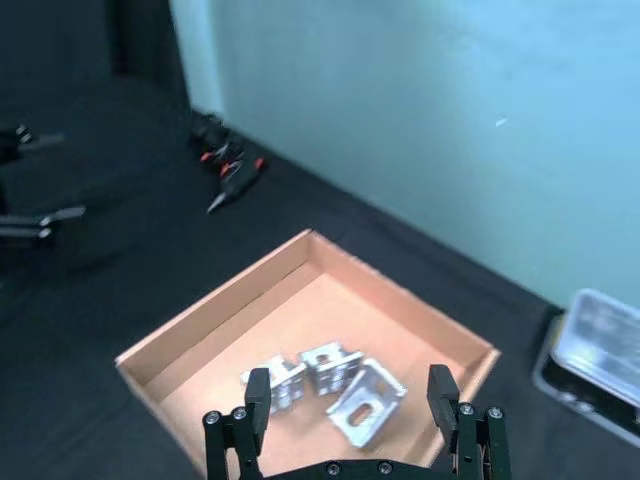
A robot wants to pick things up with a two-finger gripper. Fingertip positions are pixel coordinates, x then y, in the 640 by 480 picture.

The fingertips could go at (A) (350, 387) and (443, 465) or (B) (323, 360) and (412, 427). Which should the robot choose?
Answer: B

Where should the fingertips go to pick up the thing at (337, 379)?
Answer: [[321, 360], [407, 436]]

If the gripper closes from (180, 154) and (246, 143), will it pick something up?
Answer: Yes

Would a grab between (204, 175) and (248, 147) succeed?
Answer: Yes

